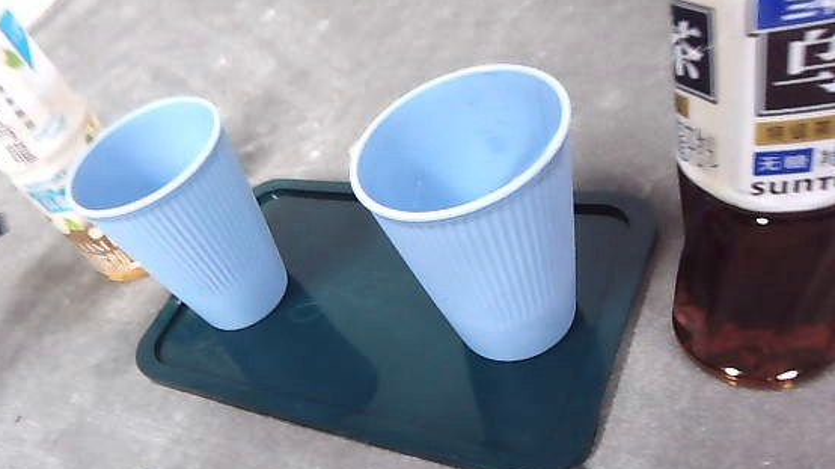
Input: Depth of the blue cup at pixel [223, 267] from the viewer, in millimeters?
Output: 354
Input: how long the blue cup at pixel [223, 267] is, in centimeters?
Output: 12.3
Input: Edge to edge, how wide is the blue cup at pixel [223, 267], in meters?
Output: 0.072
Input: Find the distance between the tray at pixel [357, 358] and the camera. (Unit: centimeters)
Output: 35.2
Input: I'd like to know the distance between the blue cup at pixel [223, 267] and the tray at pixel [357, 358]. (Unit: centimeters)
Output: 8.4
